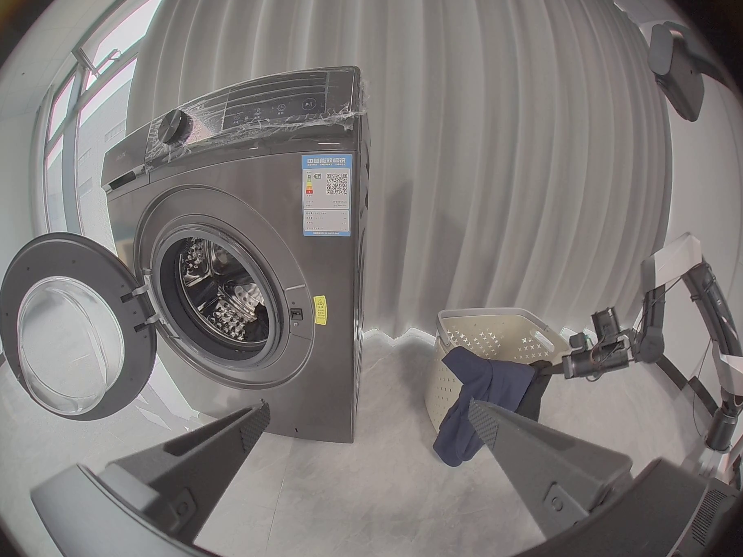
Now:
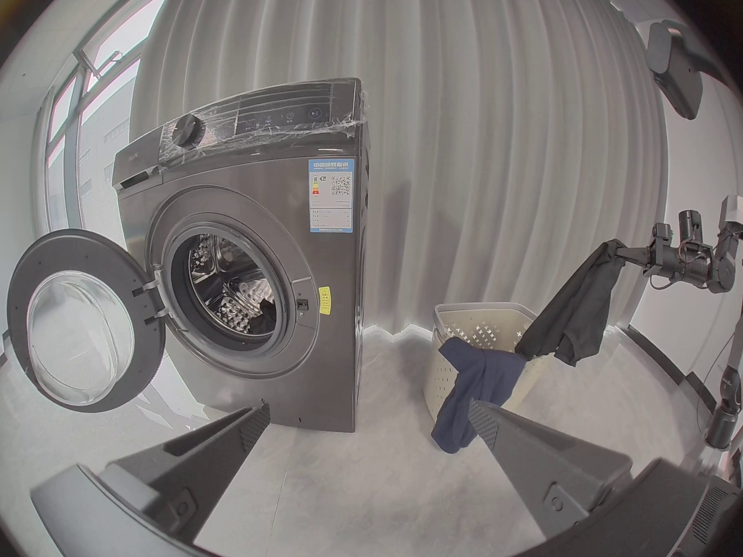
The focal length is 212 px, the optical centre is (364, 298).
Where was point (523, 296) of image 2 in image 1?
[528, 301]
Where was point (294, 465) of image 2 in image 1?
[290, 476]
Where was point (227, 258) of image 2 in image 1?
[222, 260]
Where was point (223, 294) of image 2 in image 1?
[218, 297]
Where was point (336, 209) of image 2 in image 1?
[332, 210]
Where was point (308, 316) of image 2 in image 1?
[303, 326]
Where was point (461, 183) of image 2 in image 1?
[465, 183]
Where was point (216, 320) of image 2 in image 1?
[208, 326]
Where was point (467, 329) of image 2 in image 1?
[471, 335]
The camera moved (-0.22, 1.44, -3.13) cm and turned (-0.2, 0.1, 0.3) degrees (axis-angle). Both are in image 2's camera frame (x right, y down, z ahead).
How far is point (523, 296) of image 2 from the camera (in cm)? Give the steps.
Match in image 1: (528, 301)
Lens distortion: too large to triangulate
Depth by eye ≈ 97.3 cm
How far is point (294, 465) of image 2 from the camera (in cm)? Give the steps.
Match in image 1: (290, 476)
Lens distortion: too large to triangulate
Depth by eye ≈ 49.9 cm
